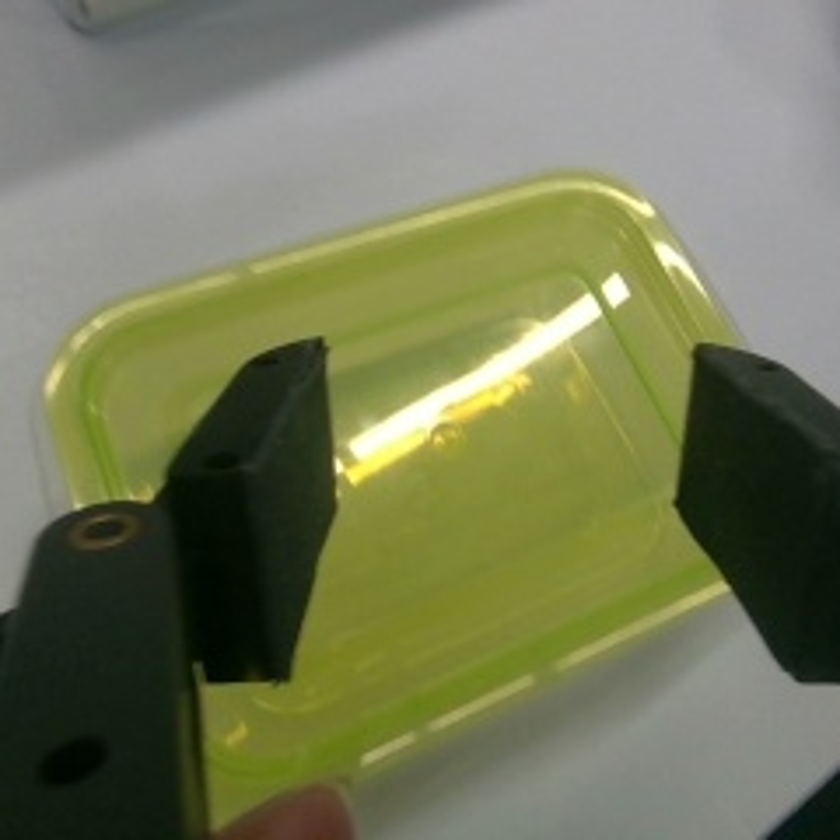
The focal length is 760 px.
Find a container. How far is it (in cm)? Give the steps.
Location: (512, 313)
Endpoints: (321, 242), (531, 692)
Apparent span = √((531 - 321)² + (692 - 242)²) = 497 px
Real span ≈ 13.9 cm
Distance = focal length × real span / apparent span = 760 × 13.9 / 497 = 21.3 cm
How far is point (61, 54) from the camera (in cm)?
24.4
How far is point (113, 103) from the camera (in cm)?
24.0
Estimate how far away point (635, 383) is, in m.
0.231
